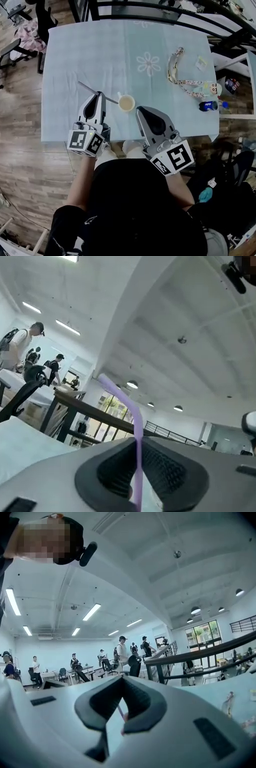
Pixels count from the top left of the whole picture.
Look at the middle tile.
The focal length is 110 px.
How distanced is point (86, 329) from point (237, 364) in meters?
5.938

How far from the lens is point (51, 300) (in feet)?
11.150

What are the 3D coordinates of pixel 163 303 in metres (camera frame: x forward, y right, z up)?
(2.101, 0.785, 1.888)

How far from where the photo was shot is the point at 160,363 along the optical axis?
4464mm

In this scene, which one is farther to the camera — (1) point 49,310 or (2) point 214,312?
(1) point 49,310

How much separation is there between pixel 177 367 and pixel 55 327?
6.058m

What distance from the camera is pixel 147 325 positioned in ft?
9.794

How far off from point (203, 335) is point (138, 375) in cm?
453.8

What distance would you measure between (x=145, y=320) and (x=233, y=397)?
17.168 feet

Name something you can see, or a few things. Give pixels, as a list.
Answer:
- thin purple straw (135, 428)

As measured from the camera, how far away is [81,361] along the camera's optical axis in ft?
16.982

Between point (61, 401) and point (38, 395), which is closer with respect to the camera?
point (61, 401)

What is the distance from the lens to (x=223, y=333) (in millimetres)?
1886

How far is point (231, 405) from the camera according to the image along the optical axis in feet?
12.109

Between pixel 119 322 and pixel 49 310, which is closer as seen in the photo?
pixel 119 322

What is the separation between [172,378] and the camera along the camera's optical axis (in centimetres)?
504.0

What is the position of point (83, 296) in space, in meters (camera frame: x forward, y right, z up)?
(2.830, -1.458, 2.796)

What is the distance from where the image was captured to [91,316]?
364.3 centimetres
